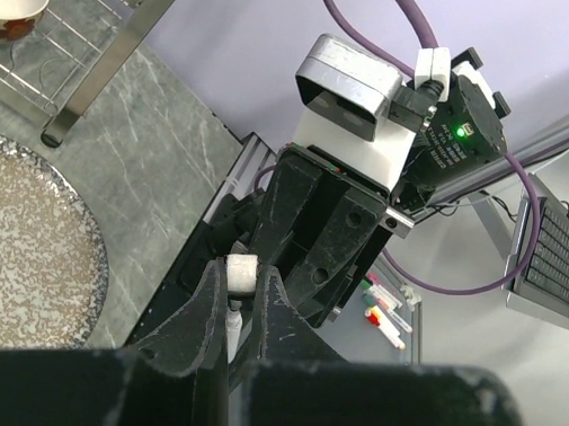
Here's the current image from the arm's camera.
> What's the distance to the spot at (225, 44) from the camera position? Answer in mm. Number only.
756
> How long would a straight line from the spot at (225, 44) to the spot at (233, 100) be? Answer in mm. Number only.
102
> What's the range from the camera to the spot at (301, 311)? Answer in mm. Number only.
243
